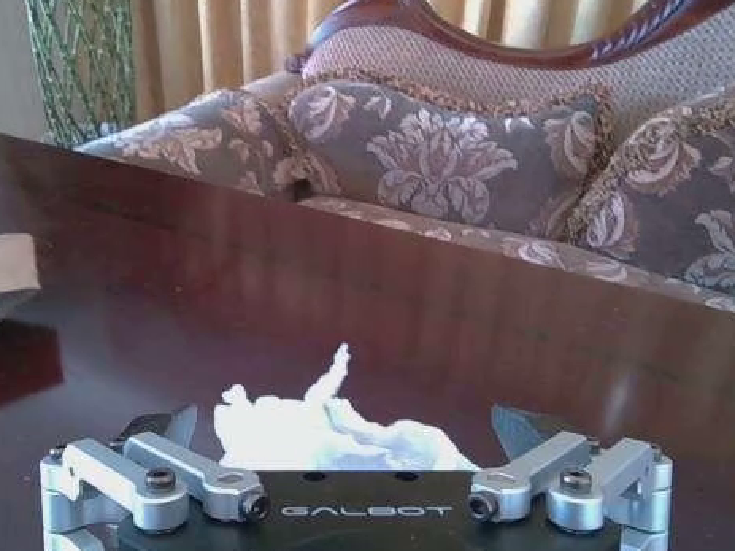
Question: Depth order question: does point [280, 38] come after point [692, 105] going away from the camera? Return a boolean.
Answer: true

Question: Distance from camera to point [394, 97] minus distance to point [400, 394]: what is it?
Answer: 109.7 cm farther.

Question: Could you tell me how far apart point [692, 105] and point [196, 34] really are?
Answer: I'd say 191.0 cm.

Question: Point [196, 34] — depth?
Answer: Somewhere near 243.1 cm.

